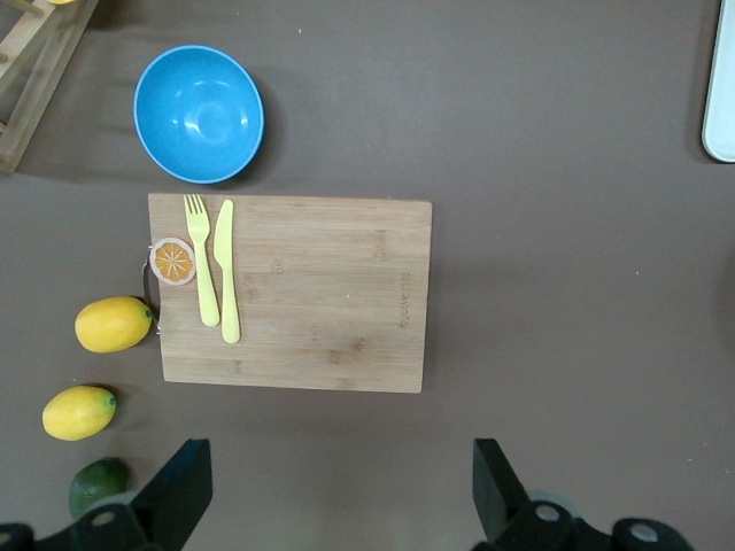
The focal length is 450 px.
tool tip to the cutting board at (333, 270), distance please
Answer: 0.378 m.
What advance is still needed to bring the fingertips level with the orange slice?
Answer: 0.374 m.
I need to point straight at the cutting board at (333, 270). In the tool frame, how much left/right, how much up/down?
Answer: Left by 0.035 m; up by 0.042 m.
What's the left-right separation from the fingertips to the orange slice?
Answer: Left by 0.229 m.
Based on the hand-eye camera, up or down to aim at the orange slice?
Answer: Up.
